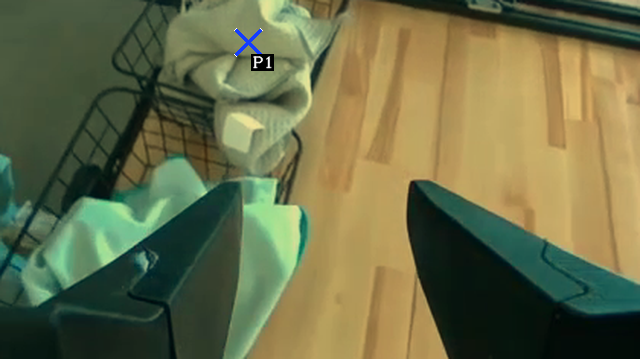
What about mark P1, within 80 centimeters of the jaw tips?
yes

